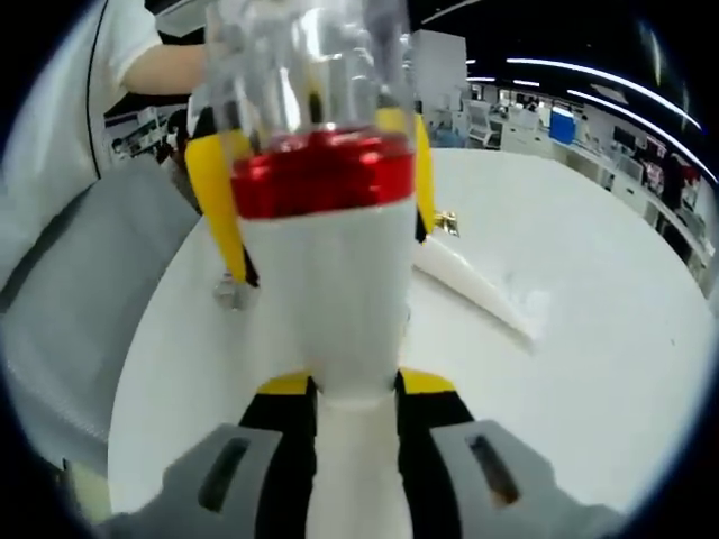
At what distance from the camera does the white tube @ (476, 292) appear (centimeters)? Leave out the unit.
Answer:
16.0
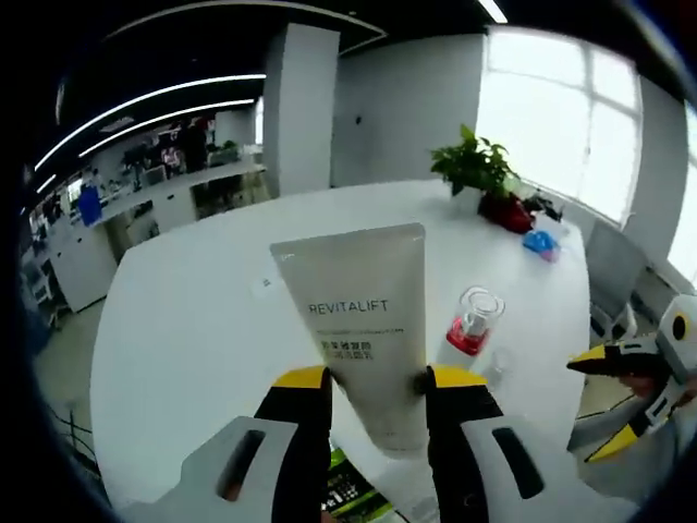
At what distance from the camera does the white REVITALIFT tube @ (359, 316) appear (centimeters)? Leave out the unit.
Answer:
8.8
